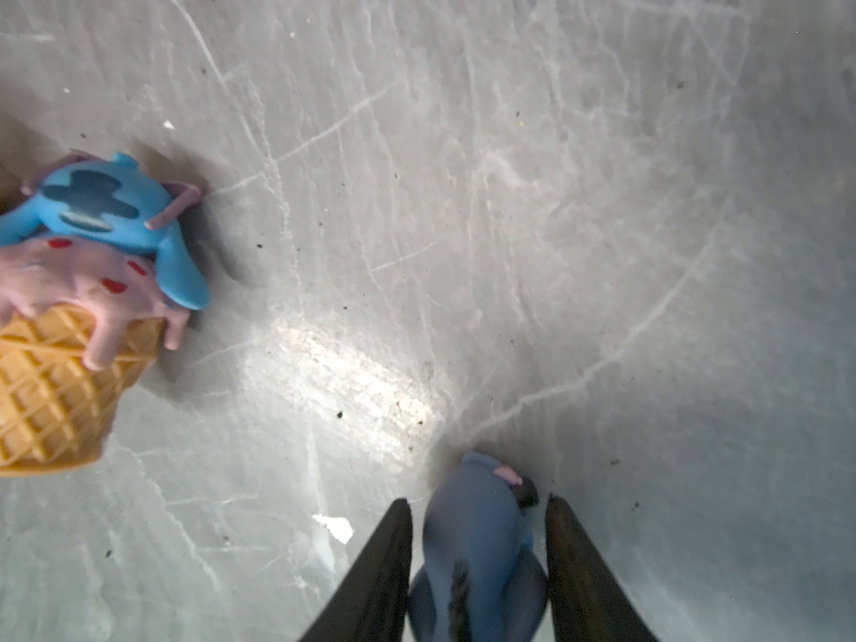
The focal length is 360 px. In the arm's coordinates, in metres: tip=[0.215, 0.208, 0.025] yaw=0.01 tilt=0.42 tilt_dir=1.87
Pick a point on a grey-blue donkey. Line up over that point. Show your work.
Grey-blue donkey: pixel (477, 544)
Where the gripper would land: (474, 516)
Offset right in the picture ~ 0.002 m
Offset up in the picture ~ 0.003 m
Picture right, in the arm's axes = (cos(yaw), sin(yaw)) = (cos(0.01), sin(0.01)) = (1.000, 0.010)
Picture up, in the arm's axes = (-sin(yaw), cos(yaw)) = (-0.010, 1.000)
Move = offset right * picture right + offset up * picture up = 0.002 * (1.000, 0.010) + 0.003 * (-0.010, 1.000) = (0.002, 0.003) m
New position = tip + move = (0.215, 0.208) + (0.002, 0.003) = (0.217, 0.211) m
Distance to move = sqrt(0.002**2 + 0.003**2) = 0.004 m
Lined up already (within 0.02 m)? 0.004 < 0.02, so yes
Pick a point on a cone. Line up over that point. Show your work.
Cone: pixel (104, 206)
Where the gripper would land: (474, 516)
Offset right in the picture ~ -0.091 m
Offset up in the picture ~ 0.075 m
Picture right, in the arm's axes = (cos(yaw), sin(yaw)) = (cos(0.01), sin(0.01)) = (1.000, 0.010)
Picture up, in the arm's axes = (-sin(yaw), cos(yaw)) = (-0.010, 1.000)
Move = offset right * picture right + offset up * picture up = -0.091 * (1.000, 0.010) + 0.075 * (-0.010, 1.000) = (-0.092, 0.074) m
New position = tip + move = (0.215, 0.208) + (-0.092, 0.074) = (0.123, 0.282) m
Distance to move = sqrt((-0.092)**2 + 0.074**2) = 0.118 m
Lined up already (within 0.02 m)? 0.118 >= 0.02, so no
